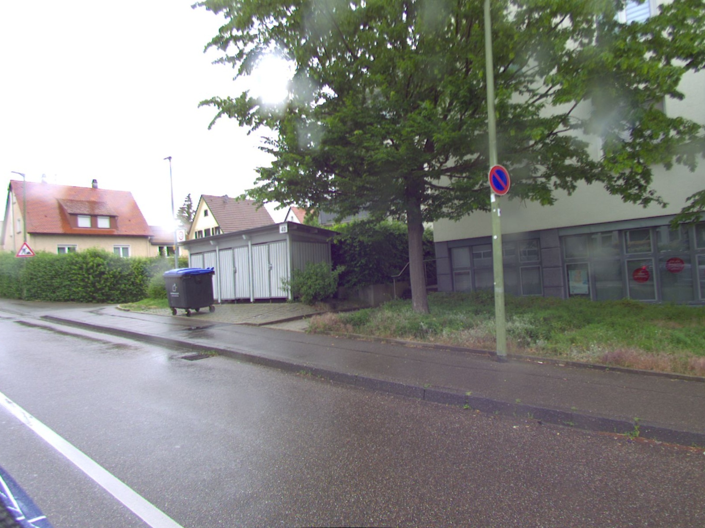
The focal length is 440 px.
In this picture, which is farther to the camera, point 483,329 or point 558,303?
point 558,303

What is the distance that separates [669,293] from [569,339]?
18.0ft

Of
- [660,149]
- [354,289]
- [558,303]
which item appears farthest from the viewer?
[354,289]

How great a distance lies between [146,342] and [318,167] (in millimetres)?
5144

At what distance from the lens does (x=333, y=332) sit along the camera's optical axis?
331 inches

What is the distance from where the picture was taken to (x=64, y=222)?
3964 centimetres

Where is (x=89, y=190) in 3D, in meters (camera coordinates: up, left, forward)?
(7.33, 26.88, 44.66)

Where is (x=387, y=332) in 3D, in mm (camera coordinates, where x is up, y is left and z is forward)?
(-1171, -621, 7728)

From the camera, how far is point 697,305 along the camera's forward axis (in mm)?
9047

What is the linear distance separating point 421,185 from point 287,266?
5450mm

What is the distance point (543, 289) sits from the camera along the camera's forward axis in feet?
38.7

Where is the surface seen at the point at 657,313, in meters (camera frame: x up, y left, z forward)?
(-0.92, -5.77, 8.36)

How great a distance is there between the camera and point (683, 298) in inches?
390

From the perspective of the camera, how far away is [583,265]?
11.4m

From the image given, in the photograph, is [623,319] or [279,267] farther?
[279,267]

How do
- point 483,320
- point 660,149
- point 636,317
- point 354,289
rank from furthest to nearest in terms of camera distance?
point 354,289 > point 636,317 > point 483,320 > point 660,149

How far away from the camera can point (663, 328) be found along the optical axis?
634cm

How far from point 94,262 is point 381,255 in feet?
49.6

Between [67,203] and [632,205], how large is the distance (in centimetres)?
4602

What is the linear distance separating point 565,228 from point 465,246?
2.74 metres

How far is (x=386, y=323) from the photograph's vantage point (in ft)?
27.9

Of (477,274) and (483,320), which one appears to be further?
(477,274)

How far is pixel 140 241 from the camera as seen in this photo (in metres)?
44.0
